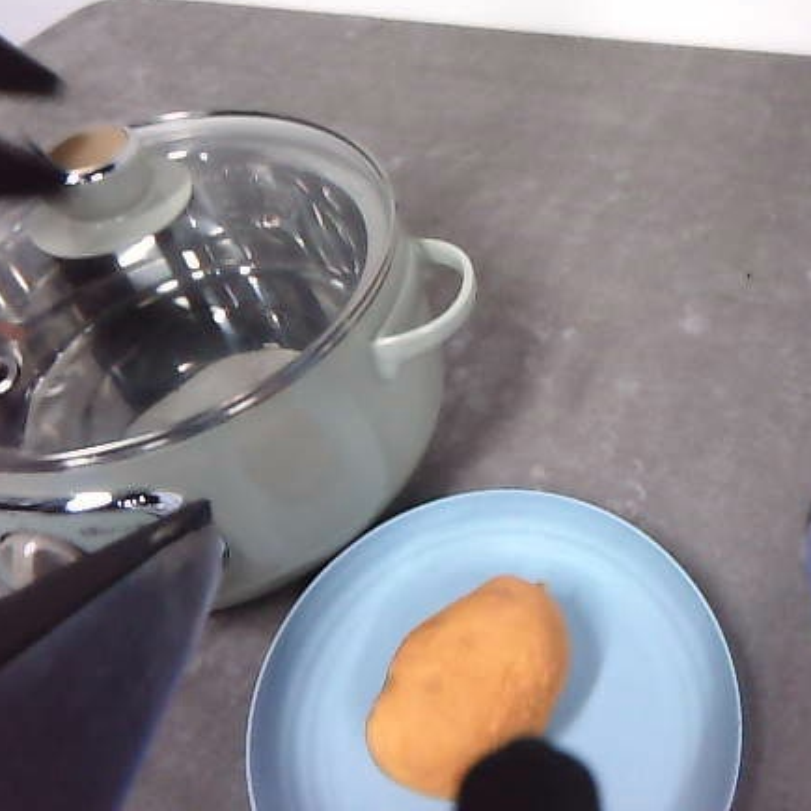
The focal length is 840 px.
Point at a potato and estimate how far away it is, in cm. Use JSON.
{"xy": [476, 675], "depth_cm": 31.6}
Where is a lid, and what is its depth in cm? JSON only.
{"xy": [92, 325], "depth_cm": 45.8}
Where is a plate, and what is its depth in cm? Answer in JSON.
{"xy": [646, 713], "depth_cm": 35.3}
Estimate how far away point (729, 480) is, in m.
0.432
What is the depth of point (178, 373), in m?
0.484
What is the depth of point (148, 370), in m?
0.475
